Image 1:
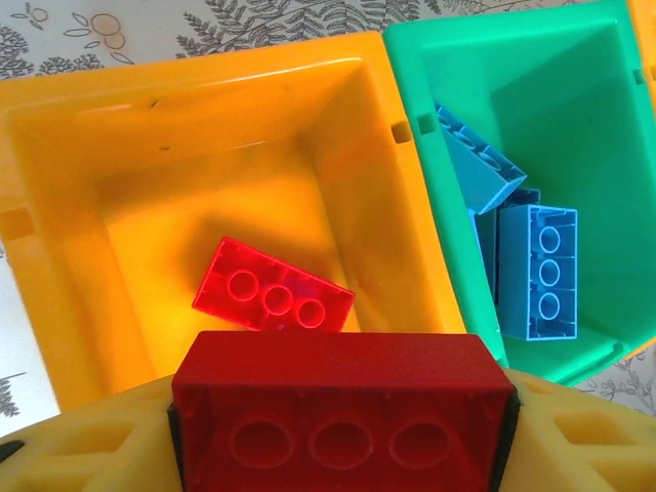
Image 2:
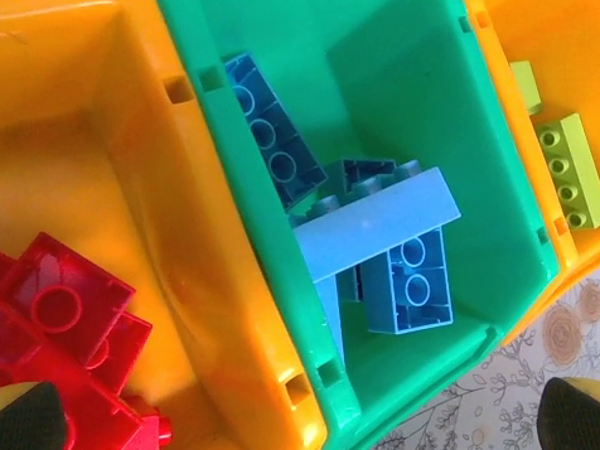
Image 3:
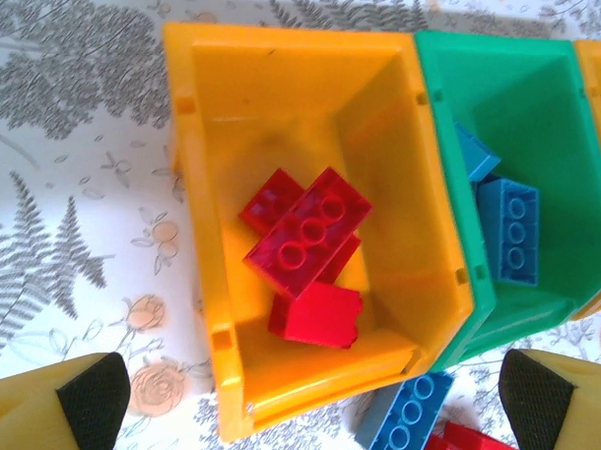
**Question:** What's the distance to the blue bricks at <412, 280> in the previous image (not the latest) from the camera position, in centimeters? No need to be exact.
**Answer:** 21 centimetres or so.

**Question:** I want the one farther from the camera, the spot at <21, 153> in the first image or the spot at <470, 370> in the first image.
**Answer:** It's the spot at <21, 153> in the first image.

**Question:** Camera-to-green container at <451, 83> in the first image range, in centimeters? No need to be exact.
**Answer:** It's roughly 19 centimetres from the lens.

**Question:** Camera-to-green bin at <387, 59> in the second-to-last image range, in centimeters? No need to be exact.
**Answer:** That's 22 centimetres.

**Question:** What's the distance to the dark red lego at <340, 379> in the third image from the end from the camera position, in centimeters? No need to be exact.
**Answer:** It's about 7 centimetres away.

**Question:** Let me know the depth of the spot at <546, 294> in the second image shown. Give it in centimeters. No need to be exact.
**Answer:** Looks like 21 centimetres.

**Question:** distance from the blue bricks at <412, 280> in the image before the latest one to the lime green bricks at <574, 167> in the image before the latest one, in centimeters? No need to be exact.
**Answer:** My estimate is 13 centimetres.

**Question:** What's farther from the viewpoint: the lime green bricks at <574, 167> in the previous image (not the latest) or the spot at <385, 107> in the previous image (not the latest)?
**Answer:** The lime green bricks at <574, 167> in the previous image (not the latest) is further away.

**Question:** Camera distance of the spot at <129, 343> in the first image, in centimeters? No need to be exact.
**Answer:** I'd estimate 15 centimetres.

